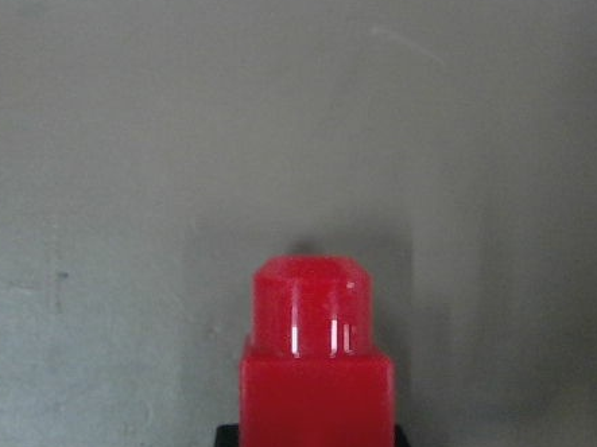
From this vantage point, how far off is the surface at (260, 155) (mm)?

157mm.

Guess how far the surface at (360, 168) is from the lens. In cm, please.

15.7cm.

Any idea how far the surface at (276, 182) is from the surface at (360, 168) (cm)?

2.1cm.

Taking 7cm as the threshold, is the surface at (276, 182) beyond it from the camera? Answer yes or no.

Yes.

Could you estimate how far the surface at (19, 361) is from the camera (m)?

0.158m.

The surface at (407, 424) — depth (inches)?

6.2in.

